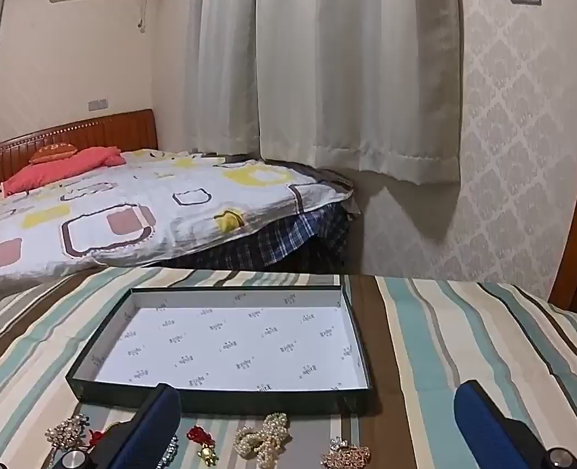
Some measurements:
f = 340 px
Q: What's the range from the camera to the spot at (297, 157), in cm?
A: 121.5 cm
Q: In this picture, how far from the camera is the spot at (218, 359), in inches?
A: 14.9 in
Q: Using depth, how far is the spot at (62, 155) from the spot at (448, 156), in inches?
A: 89.5 in
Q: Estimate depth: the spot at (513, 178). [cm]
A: 72.8 cm
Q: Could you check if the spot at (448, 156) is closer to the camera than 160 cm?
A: yes
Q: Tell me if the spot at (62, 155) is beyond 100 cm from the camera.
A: yes
